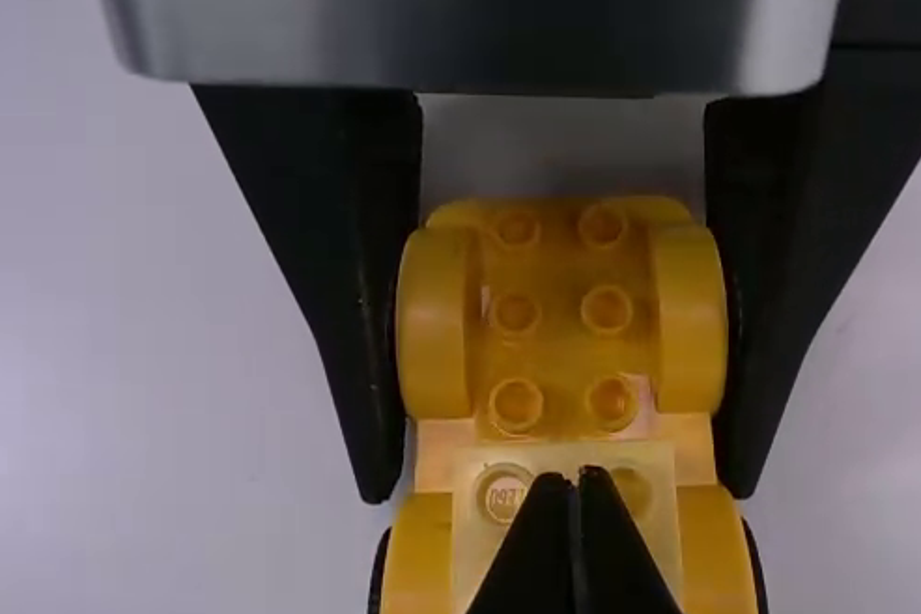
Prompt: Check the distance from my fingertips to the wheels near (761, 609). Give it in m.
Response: 0.041

